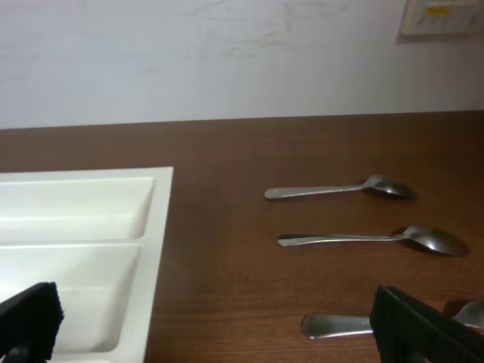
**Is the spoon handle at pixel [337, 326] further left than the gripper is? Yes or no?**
No.

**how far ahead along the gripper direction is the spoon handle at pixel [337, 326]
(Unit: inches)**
4.7 inches along the approach axis.

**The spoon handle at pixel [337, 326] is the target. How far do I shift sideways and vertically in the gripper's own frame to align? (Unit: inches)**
Shift 3.9 inches right and 5.7 inches down.

